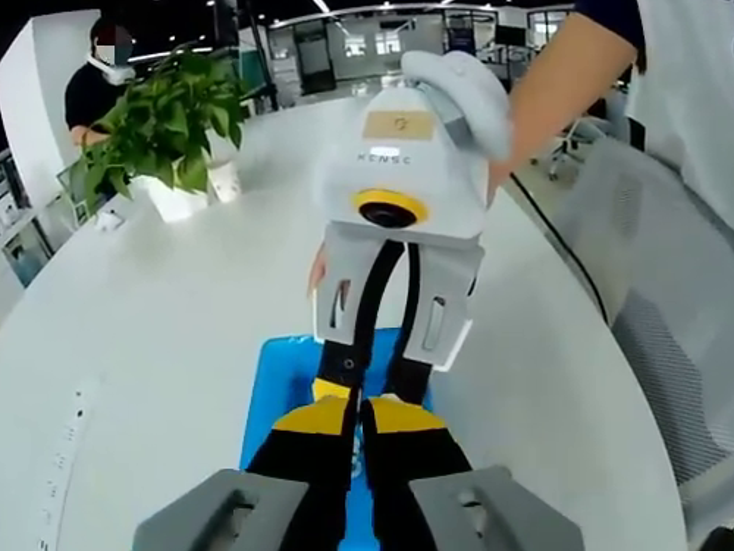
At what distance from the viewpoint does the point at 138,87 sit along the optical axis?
0.395m

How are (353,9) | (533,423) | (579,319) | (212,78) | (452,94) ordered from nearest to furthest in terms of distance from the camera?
(452,94)
(533,423)
(579,319)
(212,78)
(353,9)

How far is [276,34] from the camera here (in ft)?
14.134

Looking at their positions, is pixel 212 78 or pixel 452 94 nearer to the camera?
pixel 452 94

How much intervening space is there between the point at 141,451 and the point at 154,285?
26.9 centimetres

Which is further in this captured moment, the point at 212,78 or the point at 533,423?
the point at 212,78

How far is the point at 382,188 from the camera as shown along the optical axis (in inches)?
4.08

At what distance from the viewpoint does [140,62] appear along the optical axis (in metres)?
3.253

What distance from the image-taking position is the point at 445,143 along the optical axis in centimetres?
9.9

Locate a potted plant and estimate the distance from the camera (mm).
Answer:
(168, 125), 365 mm

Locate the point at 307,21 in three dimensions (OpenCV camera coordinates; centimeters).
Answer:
(-104.2, -458.8, 416.6)

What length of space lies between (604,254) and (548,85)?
0.741ft

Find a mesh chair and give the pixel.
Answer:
(703, 347)

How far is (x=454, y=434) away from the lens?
0.681 feet

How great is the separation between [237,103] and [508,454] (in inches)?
24.77

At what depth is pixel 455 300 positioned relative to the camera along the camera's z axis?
151 mm

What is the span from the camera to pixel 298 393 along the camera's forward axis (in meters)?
0.245

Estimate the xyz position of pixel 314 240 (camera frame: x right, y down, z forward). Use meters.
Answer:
(-0.073, -0.049, 0.428)

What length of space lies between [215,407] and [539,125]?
354 mm
